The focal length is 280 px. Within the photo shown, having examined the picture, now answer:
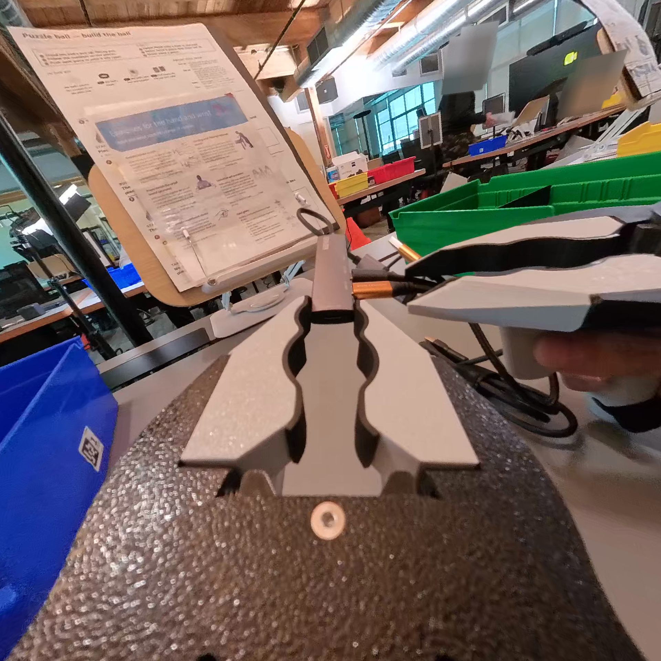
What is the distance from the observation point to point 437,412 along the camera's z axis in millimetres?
76

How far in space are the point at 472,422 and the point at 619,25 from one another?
52.90 inches

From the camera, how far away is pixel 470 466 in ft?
0.21

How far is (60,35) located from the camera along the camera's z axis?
16.05 inches

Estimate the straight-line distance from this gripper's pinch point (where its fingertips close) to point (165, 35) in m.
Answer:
0.64

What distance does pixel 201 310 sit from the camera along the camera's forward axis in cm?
219.6

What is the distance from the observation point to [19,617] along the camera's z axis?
13.9 cm

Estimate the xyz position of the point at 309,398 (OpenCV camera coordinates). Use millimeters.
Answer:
(-21, 69, 282)

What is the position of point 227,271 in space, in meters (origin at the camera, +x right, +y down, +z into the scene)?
(-0.151, -0.087, 0.406)

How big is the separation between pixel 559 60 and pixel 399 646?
7.71 meters

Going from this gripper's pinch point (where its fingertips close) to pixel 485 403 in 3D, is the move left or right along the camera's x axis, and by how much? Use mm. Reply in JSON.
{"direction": "right", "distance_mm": 44}

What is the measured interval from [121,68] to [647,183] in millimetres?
749

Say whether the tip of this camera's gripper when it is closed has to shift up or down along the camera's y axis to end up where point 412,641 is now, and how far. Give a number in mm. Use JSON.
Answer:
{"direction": "down", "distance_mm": 57}

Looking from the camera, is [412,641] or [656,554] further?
[656,554]

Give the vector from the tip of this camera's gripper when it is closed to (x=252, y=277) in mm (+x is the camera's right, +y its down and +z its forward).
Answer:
(-120, -67, 276)

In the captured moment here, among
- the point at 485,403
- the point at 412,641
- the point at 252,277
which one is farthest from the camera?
the point at 252,277

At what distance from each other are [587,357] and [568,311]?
0.125 ft

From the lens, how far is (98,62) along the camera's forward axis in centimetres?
41.6

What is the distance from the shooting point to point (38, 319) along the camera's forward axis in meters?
1.27

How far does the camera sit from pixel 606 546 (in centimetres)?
13.0

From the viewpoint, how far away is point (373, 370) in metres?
0.09

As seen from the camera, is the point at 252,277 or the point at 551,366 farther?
the point at 252,277

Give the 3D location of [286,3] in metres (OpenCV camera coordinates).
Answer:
(-0.677, -5.089, 4.313)

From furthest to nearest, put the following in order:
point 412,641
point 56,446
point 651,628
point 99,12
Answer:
point 99,12
point 56,446
point 651,628
point 412,641

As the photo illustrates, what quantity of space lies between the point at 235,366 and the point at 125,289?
1.72 metres

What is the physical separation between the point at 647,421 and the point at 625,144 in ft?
2.20

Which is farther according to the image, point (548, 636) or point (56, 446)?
point (56, 446)
